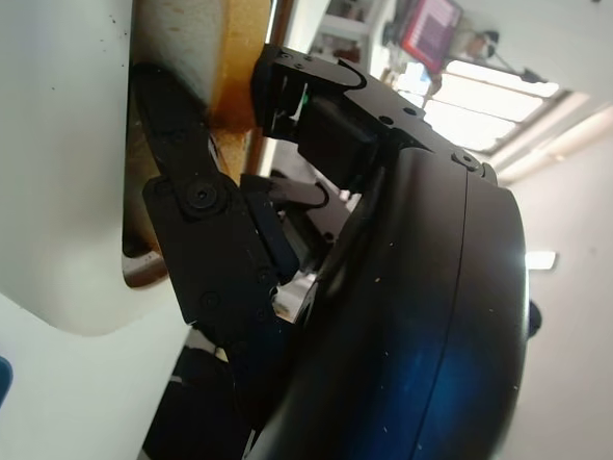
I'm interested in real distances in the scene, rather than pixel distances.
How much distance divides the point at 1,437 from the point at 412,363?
0.379 meters

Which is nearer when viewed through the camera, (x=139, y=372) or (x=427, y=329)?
(x=427, y=329)

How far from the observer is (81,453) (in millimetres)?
406

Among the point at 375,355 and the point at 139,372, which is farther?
the point at 139,372

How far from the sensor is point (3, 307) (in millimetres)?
216

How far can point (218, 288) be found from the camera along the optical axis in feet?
0.234

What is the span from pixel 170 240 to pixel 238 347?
0.029m

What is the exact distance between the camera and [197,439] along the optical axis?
71.4cm

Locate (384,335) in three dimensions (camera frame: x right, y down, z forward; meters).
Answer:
(0.014, 0.018, 0.055)

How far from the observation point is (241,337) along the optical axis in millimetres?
69

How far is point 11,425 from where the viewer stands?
0.264m

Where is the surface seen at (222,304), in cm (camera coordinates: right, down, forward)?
(-1.9, 1.7, 7.0)

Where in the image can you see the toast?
[206,32]

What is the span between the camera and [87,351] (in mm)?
324

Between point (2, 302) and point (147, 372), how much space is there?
0.332 metres

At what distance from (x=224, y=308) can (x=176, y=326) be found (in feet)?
1.692

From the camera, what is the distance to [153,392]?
0.564 m
